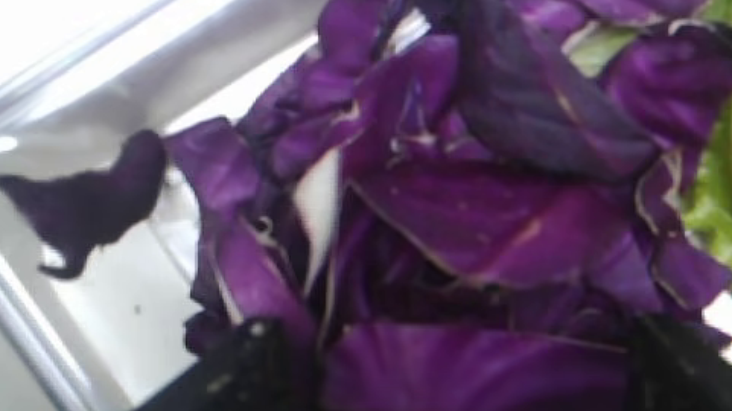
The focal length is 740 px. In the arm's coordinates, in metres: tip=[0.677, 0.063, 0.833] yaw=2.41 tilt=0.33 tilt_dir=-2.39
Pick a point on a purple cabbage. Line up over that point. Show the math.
Purple cabbage: at (481, 248)
Where the gripper would land: (457, 361)
Gap right in the image ≈ 0.004 m
Gap up in the image ≈ 0.020 m
Image right, in the arm's axes = (cos(yaw), sin(yaw)) = (cos(2.41), sin(2.41)) = (-0.744, 0.668)
Image up, in the arm's axes = (-sin(yaw), cos(yaw)) = (-0.668, -0.744)
Move = gap right * image right + gap up * image up = 0.004 * (-0.744, 0.668) + 0.020 * (-0.668, -0.744) = (-0.016, -0.012) m
Target = tip + move = (0.677, 0.063) + (-0.016, -0.012) = (0.661, 0.051) m
Length of the move = sqrt((-0.016)^2 + (-0.012)^2) = 0.02000 m
Lined up before moving (within 0.02 m)? 0.02000 >= 0.02, so no
